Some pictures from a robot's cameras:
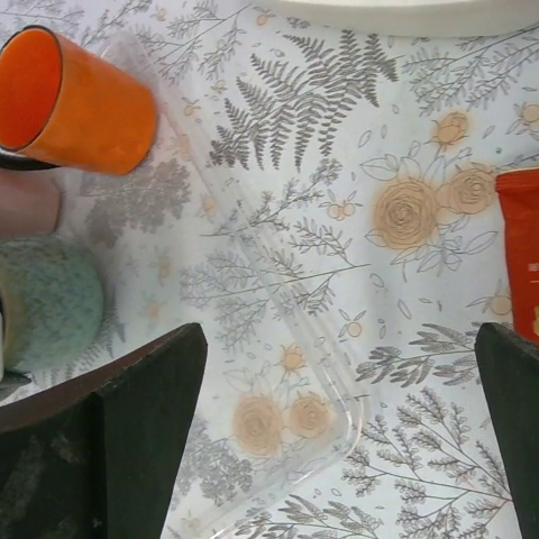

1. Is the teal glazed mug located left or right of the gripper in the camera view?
Left
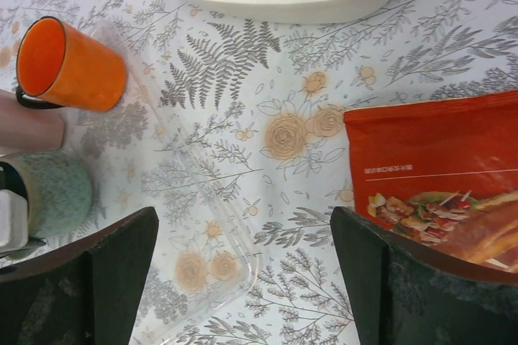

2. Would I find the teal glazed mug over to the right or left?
Left
